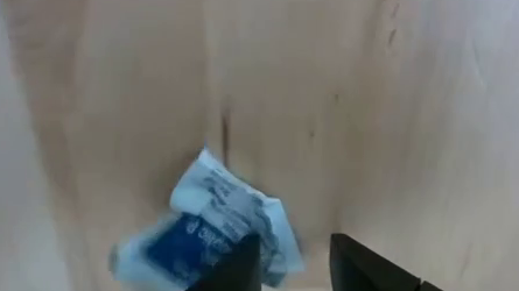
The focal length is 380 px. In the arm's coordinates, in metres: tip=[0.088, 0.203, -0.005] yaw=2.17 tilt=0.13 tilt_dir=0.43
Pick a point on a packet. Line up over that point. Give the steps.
Packet: pixel (205, 232)
Going straight down, the gripper lands at: (304, 248)
Gap right in the image ≈ -0.028 m
Gap up in the image ≈ 0.006 m
Image right, in the arm's axes = (cos(yaw), sin(yaw)) = (cos(2.17), sin(2.17)) = (-0.564, 0.826)
Image up, in the arm's axes = (-sin(yaw), cos(yaw)) = (-0.826, -0.564)
Move = gap right × image right + gap up × image up = -0.028 × (-0.564, 0.826) + 0.006 × (-0.826, -0.564) = (0.011, -0.027) m
Goal = tip + move = (0.088, 0.203) + (0.011, -0.027) = (0.099, 0.176) m
Distance to move = √(0.011² + (-0.027)²) = 0.029 m
Lined up already (within 0.02 m)? 0.029 ≥ 0.02, so no
